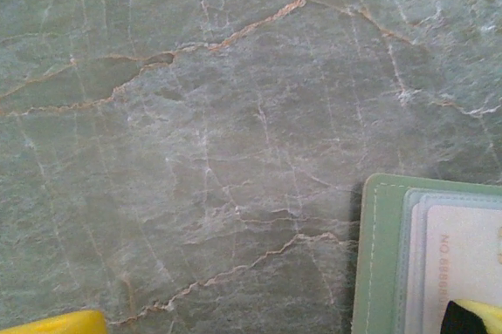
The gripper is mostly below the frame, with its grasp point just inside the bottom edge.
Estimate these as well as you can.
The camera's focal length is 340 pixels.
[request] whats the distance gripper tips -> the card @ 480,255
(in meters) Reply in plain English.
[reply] 0.066 meters from the fingertips.
